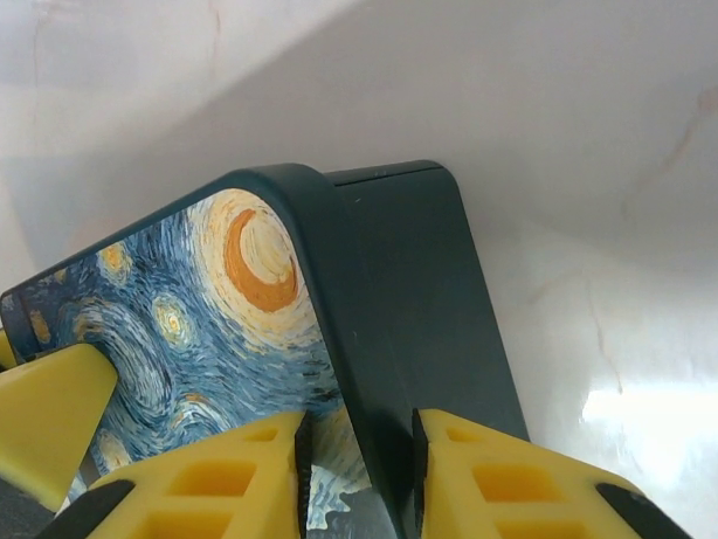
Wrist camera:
For my depth test, please say which of pixel (332, 312) and pixel (451, 20) is the farther object.
A: pixel (332, 312)
B: pixel (451, 20)
B
How much more distant than pixel (319, 207) is pixel (54, 154)?
A: 318 millimetres
B: 194 millimetres
B
Please tell me the depth of pixel (527, 145) as seen from the camera.
A: 125 millimetres
B: 265 millimetres
C: 28 millimetres
D: 59 millimetres
A
In terms of depth, which comes first from the camera: pixel (222, 486) or pixel (498, 339)?
A: pixel (498, 339)
B: pixel (222, 486)
B
If I drew a straight line from pixel (498, 339) to pixel (451, 20), how long would it be?
A: 49 millimetres
B: 93 millimetres
C: 26 millimetres
D: 14 millimetres
B
